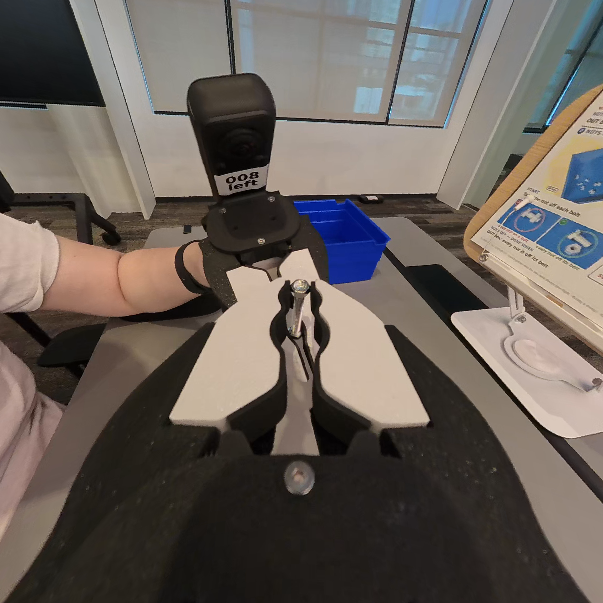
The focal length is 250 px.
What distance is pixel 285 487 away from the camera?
4.8 centimetres

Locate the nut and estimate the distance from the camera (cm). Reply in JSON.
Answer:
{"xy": [295, 333], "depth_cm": 16.6}

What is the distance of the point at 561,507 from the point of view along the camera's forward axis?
263 mm

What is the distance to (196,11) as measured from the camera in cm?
188.1

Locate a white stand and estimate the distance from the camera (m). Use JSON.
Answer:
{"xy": [522, 375], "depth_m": 0.381}

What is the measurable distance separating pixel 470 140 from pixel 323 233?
318.1cm

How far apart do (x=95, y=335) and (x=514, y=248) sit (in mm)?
759

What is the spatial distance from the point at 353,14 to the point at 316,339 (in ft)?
10.33

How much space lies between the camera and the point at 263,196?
20.5cm

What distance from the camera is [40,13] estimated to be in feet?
3.07

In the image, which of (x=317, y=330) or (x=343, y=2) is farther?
(x=343, y=2)

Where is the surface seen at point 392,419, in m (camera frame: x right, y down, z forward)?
(0.023, 0.029, 0.063)

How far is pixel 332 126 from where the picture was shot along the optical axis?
254.3 cm

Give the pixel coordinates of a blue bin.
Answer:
(346, 241)

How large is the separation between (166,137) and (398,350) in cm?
290.9

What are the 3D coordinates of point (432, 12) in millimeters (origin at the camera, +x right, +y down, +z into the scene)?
(1144, -2517, 2203)

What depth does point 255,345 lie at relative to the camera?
8.4 cm

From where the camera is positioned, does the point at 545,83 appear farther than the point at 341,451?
Yes

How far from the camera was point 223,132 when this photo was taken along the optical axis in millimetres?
133

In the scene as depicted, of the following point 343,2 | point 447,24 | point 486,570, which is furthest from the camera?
point 447,24

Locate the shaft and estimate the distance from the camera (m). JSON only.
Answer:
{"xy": [296, 313], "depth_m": 0.148}
